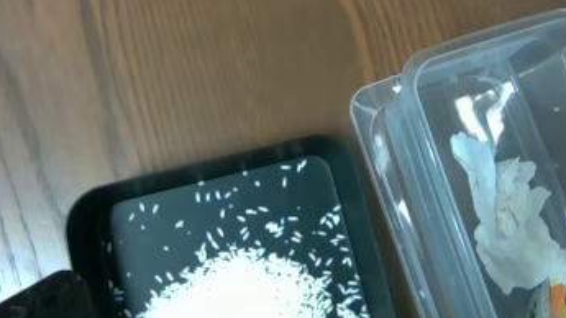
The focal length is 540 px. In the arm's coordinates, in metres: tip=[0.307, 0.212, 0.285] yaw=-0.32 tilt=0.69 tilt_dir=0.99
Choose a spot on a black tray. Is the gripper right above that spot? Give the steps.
Black tray: pixel (110, 238)
Where the gripper would land: (239, 239)
Error right in the picture ≈ -0.087 m
Error up in the picture ≈ 0.000 m
Picture right, in the arm's axes = (cos(yaw), sin(yaw)) = (cos(-0.32), sin(-0.32)) = (0.949, -0.315)
Picture up, in the arm's axes = (-sin(yaw), cos(yaw)) = (0.315, 0.949)
Move = error right × picture right + error up × picture up = -0.087 × (0.949, -0.315) + 0.000 × (0.315, 0.949) = (-0.083, 0.027) m
Goal = tip + move = (0.307, 0.212) + (-0.083, 0.027) = (0.224, 0.239) m
Length of the move = √((-0.083)² + 0.027²) = 0.087 m
Lined up (within 0.02 m)? 0.087 ≥ 0.02, so no
